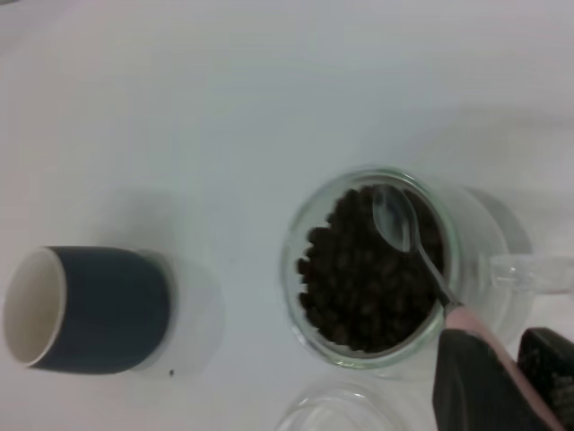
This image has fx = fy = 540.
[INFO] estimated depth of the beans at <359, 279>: 24 centimetres
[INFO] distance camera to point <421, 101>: 32 centimetres
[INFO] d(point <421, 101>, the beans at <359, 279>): 13 centimetres
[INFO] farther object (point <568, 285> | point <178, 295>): point <178, 295>
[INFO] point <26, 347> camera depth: 38 centimetres
